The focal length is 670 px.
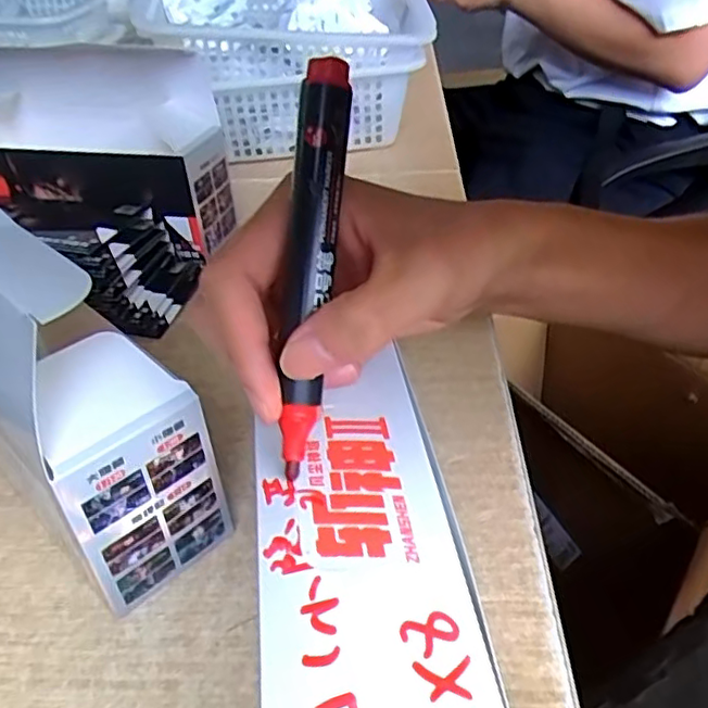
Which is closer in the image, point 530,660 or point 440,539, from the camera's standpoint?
point 440,539

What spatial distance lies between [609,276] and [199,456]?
19.5 centimetres

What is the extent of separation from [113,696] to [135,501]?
74 millimetres

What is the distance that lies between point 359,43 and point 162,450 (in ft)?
1.50

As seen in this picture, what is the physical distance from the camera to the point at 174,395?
251 mm

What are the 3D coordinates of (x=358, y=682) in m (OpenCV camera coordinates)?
(0.001, 0.080, 0.161)

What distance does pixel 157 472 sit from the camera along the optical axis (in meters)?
0.25

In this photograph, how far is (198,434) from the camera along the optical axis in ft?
0.86

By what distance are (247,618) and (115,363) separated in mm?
117

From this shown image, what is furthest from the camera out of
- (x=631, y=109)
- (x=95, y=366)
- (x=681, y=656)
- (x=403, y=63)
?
(x=631, y=109)

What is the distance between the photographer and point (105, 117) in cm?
51.0

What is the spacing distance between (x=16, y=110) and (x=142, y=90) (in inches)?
5.16

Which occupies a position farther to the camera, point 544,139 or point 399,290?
point 544,139

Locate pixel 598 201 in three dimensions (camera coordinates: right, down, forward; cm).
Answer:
(35.7, -22.2, 97.0)

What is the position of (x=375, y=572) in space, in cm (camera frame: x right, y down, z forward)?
(0.6, 6.1, 18.6)

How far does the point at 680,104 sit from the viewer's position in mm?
1014

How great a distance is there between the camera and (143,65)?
0.46 metres

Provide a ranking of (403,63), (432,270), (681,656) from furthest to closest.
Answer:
(403,63), (681,656), (432,270)

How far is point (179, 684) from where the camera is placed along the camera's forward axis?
9.97 inches

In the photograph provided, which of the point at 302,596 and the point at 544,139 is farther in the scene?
the point at 544,139

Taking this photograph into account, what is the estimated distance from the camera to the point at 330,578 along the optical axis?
0.605ft

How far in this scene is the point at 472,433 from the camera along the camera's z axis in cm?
35.1

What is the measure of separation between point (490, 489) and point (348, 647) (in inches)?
6.55
